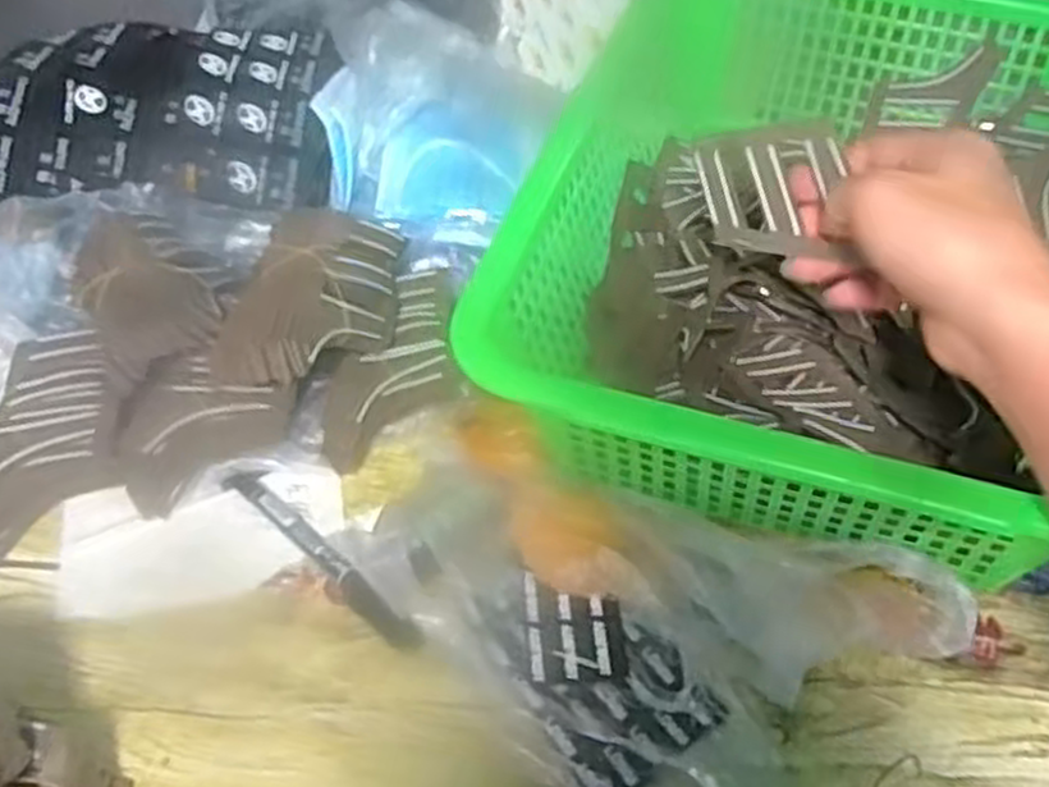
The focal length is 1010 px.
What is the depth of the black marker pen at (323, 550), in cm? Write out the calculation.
Opposite edges: (236, 472), (415, 646)
Actual span parallel to the image plane ≈ 11.6 cm
Apparent span = √((415 - 236)² + (646 - 472)²) = 250 px
Distance from the camera = focal length · actual span / apparent span = 1010 · 11.6 / 250 = 46.9 cm
